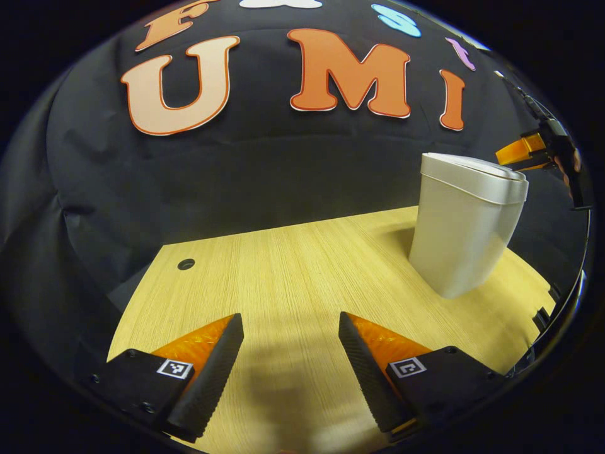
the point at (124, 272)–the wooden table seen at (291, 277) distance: 549 millimetres
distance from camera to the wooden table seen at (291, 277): 447 millimetres
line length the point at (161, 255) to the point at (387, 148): 783 millimetres
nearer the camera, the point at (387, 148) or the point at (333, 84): the point at (333, 84)
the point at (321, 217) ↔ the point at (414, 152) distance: 386 millimetres
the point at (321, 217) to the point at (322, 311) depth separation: 249 millimetres
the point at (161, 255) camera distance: 523 millimetres
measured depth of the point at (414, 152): 526 millimetres
